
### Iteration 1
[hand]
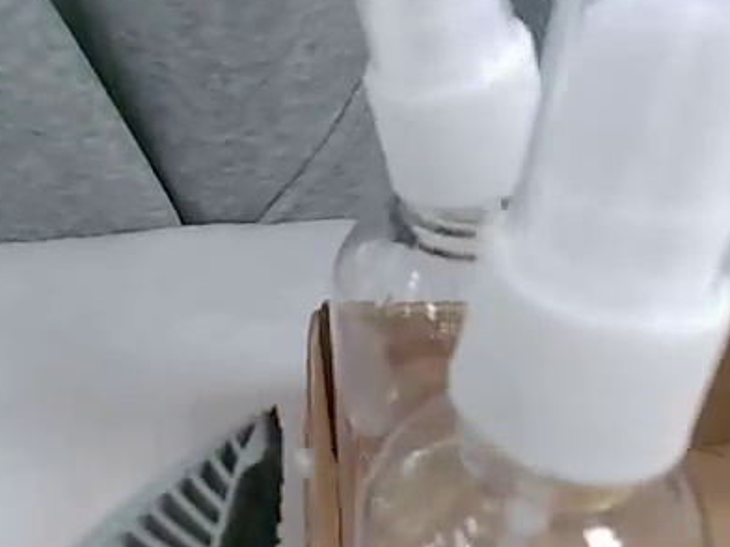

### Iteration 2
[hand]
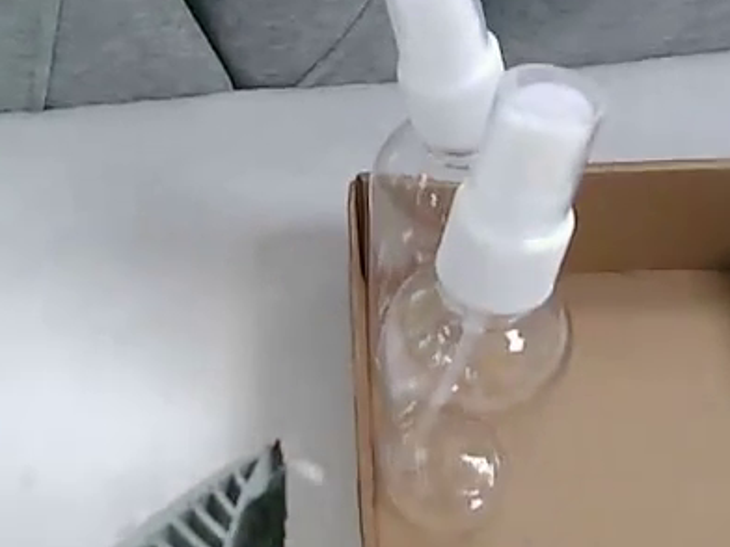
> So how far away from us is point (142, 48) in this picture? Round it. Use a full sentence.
The scene depth at point (142, 48) is 0.40 metres.
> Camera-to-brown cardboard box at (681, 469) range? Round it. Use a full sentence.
The range from the camera to the brown cardboard box at (681, 469) is 0.29 metres.
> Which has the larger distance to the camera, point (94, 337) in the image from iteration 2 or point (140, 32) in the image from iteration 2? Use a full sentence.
Of the pair point (94, 337) in the image from iteration 2 and point (140, 32) in the image from iteration 2, the one farther out is point (140, 32) in the image from iteration 2.
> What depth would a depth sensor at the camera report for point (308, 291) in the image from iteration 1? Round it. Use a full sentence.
From the look of it, point (308, 291) in the image from iteration 1 is 0.29 metres from the camera.
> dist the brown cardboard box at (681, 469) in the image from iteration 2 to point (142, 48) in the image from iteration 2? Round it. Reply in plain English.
Straight-line distance, the brown cardboard box at (681, 469) in the image from iteration 2 to point (142, 48) in the image from iteration 2: 0.30 metres.
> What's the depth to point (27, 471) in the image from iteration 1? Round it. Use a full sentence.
From the lens, point (27, 471) in the image from iteration 1 is about 0.23 metres away.
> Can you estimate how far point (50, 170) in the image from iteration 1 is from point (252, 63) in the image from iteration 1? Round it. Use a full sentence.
Between point (252, 63) in the image from iteration 1 and point (50, 170) in the image from iteration 1, the distance is 0.08 metres.
